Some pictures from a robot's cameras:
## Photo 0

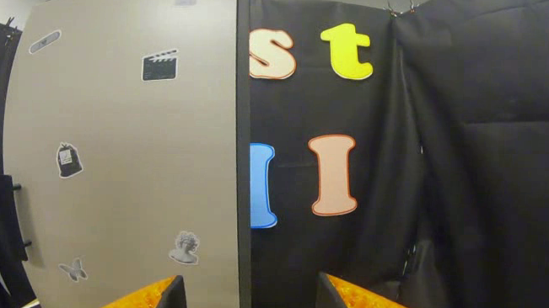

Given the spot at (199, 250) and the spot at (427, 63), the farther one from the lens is the spot at (427, 63).
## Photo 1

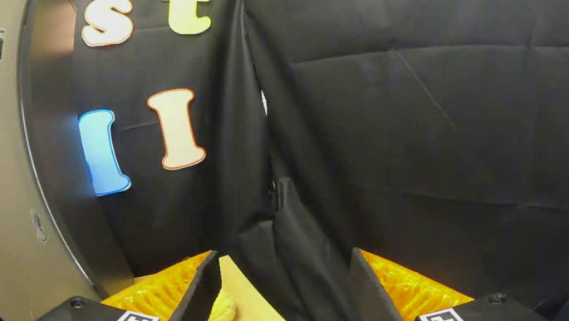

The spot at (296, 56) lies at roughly 73.6 centimeters from the camera.
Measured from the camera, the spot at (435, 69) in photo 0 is 74.7 centimeters away.
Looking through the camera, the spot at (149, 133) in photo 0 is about 29.7 centimeters away.
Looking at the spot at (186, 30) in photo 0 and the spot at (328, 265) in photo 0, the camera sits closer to the spot at (186, 30) in photo 0.
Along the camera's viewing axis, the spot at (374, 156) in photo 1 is 63.0 centimeters out.
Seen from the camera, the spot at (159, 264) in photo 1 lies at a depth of 84.3 centimeters.
